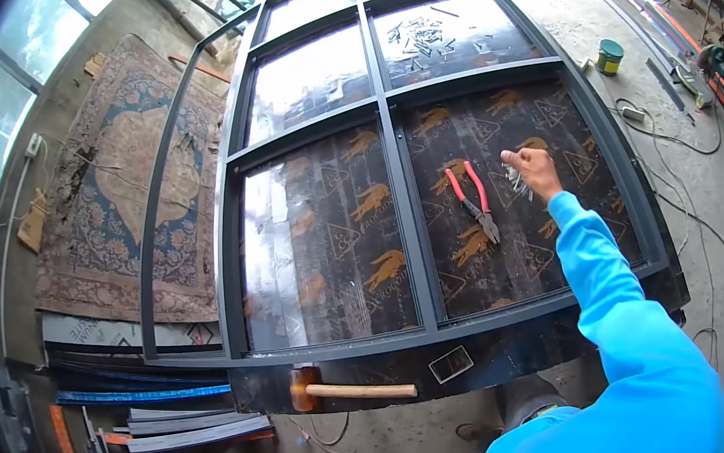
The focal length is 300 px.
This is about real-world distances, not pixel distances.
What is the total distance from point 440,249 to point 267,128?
1.946 m

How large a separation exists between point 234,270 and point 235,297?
76mm

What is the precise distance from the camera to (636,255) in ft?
1.403

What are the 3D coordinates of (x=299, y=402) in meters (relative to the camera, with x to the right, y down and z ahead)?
(-0.154, 0.390, 0.578)

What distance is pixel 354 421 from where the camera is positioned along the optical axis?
125.9 cm

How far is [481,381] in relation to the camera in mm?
500

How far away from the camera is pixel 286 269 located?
737mm

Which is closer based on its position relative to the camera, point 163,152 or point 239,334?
point 239,334

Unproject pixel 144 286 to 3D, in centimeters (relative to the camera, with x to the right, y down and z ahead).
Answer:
(-86.7, 21.6, 91.8)

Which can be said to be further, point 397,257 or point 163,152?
point 163,152

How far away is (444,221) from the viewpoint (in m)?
0.625

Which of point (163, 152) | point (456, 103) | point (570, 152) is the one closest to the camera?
point (570, 152)

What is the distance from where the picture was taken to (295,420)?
137.6 cm

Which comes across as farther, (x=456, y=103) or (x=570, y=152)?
(x=456, y=103)

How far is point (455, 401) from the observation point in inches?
48.29

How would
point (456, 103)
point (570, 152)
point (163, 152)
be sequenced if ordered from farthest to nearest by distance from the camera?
point (163, 152) → point (456, 103) → point (570, 152)

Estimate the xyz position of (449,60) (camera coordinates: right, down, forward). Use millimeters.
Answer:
(239, -489, 747)

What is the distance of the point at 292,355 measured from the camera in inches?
25.73

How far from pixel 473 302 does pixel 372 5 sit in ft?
3.654

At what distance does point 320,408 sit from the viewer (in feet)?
1.993

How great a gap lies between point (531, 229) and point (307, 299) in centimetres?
53.2

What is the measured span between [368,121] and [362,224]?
0.978 ft

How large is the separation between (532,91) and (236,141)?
3.026 feet
